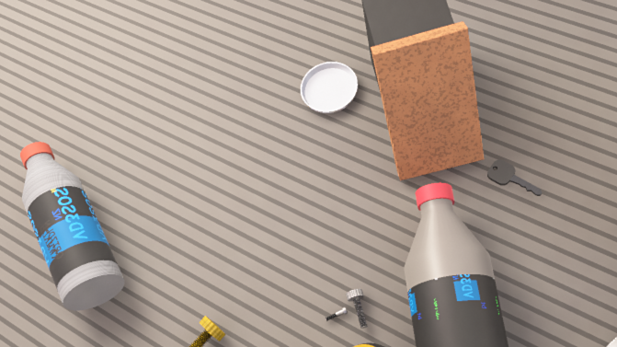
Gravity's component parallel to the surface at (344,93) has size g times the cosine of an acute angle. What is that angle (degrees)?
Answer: 90
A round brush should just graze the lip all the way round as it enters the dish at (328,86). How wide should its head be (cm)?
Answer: 5.3
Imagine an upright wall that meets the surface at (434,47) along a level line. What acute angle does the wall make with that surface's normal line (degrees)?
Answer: 59
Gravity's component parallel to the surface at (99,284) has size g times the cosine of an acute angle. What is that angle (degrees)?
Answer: 0
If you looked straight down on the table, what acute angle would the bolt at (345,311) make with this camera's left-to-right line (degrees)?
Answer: 24
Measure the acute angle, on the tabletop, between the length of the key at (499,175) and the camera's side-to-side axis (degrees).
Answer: 37
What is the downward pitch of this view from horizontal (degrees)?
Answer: 63
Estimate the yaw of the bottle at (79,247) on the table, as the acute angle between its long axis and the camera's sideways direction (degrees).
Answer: 61
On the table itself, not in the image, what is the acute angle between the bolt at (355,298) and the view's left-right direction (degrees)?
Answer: 76
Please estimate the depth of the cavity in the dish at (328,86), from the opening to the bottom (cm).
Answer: 0.6
